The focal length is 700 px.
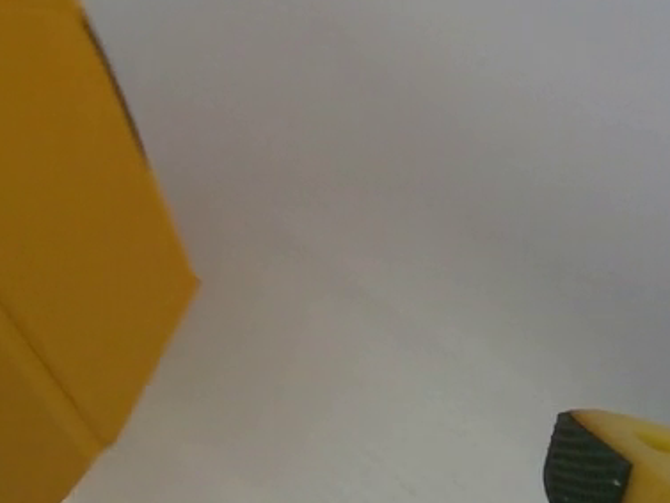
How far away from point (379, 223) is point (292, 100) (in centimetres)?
6.9

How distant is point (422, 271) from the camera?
26.2 centimetres

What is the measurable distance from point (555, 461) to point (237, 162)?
0.702 ft

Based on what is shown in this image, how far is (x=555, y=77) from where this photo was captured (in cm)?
27.8

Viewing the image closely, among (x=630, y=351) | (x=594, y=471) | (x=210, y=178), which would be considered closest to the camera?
(x=594, y=471)

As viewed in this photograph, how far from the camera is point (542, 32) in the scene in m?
0.286

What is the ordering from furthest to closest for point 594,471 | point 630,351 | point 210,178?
point 210,178 > point 630,351 > point 594,471

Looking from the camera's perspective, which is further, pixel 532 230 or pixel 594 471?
pixel 532 230

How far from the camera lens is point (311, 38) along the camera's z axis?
1.001 feet

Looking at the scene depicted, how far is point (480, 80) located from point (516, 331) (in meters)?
0.102

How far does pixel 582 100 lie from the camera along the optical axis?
273mm

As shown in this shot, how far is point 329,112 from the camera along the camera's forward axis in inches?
11.47

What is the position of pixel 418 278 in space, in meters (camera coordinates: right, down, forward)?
(0.030, 0.009, 0.262)

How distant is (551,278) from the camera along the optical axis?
254 mm

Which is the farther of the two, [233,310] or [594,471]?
[233,310]

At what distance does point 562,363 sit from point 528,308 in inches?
0.82

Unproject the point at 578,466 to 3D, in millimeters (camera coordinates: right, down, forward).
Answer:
(30, 27, 94)

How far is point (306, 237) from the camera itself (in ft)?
0.901

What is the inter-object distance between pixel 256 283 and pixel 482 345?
8.6cm

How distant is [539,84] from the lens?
27.9 centimetres

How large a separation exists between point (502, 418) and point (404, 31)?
0.161m

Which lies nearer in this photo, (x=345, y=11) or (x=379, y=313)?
(x=379, y=313)

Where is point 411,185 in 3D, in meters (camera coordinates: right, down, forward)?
(0.029, -0.026, 0.274)
